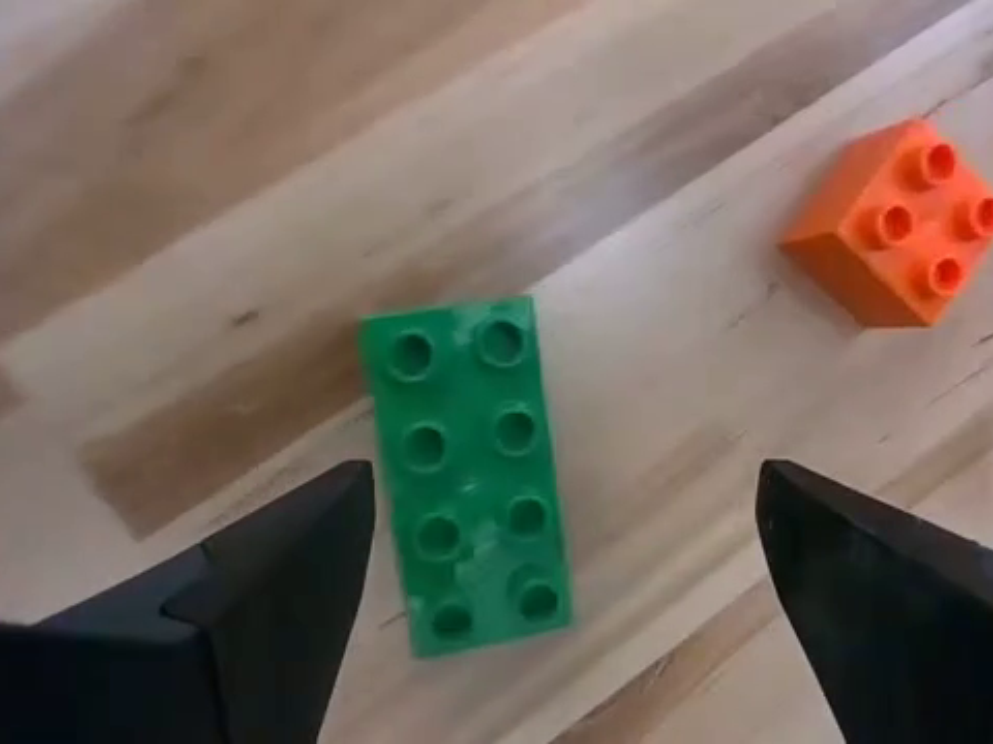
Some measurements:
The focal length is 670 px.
Input: relative position of the small orange block at x=900, y=215 wrt fingertips in gripper coords
I need it in m.
Output: 0.070 m right, 0.040 m up and 0.044 m forward, gripper frame.
Input: Looking at the image, is the long green block at x=468, y=480 situated on the gripper's left or right?
Output: Pretty sure it's left.
Input: depth from camera for the long green block at x=468, y=480
I need it in m.
Output: Somewhere near 0.120 m.
